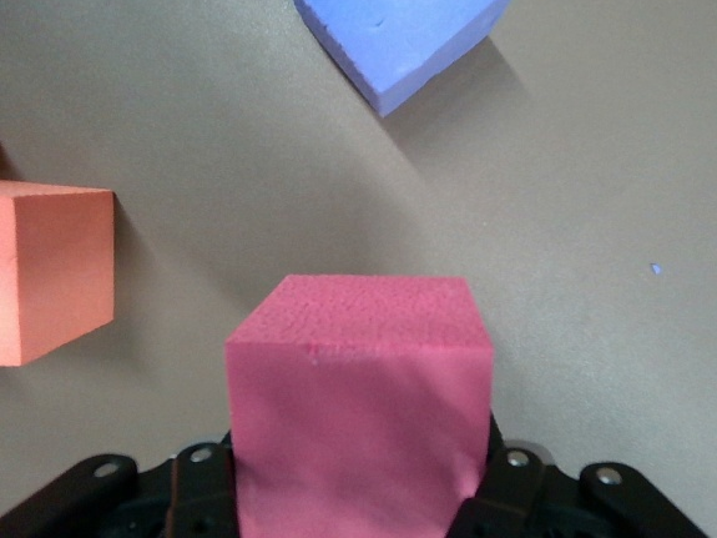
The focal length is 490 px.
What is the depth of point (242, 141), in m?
0.219
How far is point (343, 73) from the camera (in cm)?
21.6
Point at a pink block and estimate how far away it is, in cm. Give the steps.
Pixel: (358, 375)
Endpoints: (231, 406), (489, 406)
Size in pixels = 489 - 231 = 258 px
Real size ≈ 5.9 cm
Depth = focal length * real size / size in pixels = 490 * 5.9 / 258 = 11.2 cm
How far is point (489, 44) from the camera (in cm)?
21.6
